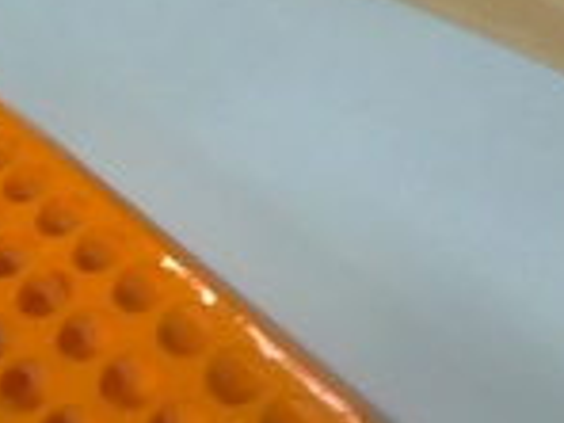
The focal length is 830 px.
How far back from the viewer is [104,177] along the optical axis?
1.196ft

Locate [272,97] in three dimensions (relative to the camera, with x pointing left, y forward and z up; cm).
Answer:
(0.4, 38.6, 5.4)

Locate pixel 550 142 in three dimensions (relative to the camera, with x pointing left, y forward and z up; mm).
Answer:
(-113, 351, 29)

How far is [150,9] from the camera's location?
438mm

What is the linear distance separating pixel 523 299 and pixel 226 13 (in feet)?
0.71

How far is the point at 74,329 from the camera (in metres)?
0.26

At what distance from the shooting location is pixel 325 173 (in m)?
0.35

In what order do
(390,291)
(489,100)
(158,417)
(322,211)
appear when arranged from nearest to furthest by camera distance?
(158,417), (390,291), (322,211), (489,100)

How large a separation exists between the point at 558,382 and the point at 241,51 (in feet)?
0.71

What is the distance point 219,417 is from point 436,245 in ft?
0.41

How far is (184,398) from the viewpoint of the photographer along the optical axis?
24.1cm

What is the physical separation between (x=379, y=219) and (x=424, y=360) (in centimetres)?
6.4

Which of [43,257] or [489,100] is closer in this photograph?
[43,257]

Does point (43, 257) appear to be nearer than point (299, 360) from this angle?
No

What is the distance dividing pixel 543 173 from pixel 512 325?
0.07 m

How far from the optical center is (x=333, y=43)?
0.41m

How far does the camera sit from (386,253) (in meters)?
0.32

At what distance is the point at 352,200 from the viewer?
343mm

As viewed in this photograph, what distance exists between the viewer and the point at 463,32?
40.1 centimetres

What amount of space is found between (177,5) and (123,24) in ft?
0.10

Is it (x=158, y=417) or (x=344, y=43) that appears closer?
(x=158, y=417)

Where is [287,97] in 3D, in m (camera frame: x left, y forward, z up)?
(-0.003, 0.385, 0.054)

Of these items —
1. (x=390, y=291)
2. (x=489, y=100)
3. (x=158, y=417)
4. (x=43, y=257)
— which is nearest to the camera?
(x=158, y=417)
